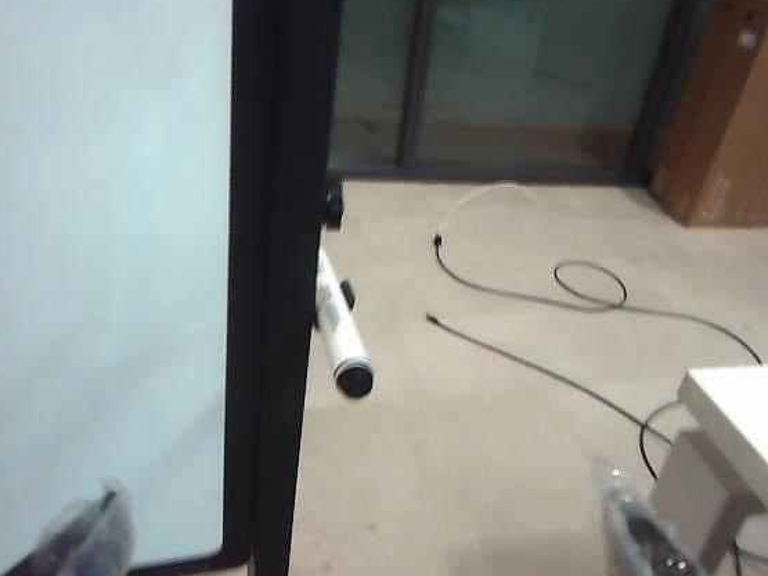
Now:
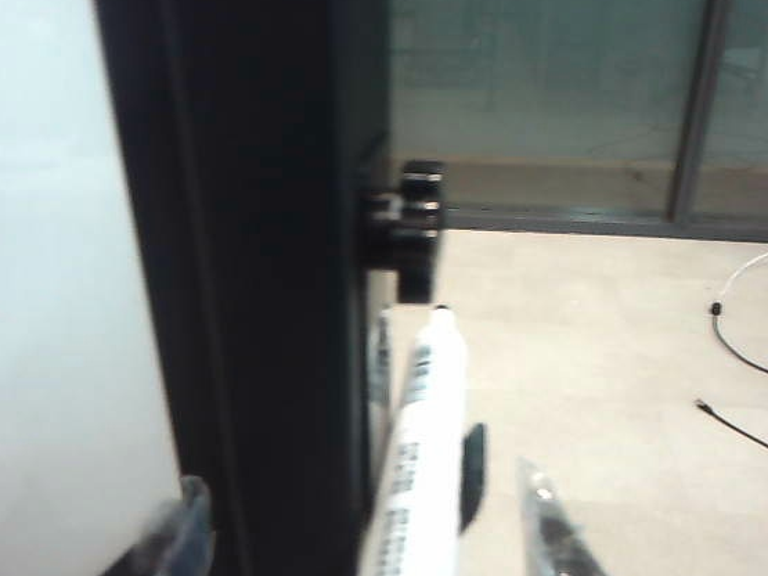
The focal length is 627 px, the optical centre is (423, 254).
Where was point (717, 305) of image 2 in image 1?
[438, 237]
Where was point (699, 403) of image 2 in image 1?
[428, 316]
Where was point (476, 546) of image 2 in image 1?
hidden
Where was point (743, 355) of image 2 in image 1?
[459, 275]
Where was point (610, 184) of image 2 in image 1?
[349, 134]
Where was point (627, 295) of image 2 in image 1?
[368, 233]
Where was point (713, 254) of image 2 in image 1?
[434, 194]
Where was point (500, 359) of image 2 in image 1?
hidden
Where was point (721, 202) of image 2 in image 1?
[439, 150]
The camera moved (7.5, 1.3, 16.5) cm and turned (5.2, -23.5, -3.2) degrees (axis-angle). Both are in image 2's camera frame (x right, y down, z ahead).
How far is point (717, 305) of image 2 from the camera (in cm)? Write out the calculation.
Match in image 1: (438, 237)
Lens distortion: small
Corrected for the turn = (438, 237) rotated by (-5.2, 23.5, 3.2) degrees = (713, 305)
Parallax in x = 713 - 717 = -4 px, too small to triangulate
Estimated depth ≈ 178.1 cm
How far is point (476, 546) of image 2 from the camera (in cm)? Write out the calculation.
Match in image 1: hidden, so can't triangulate
Estimated depth ≈ 107.2 cm
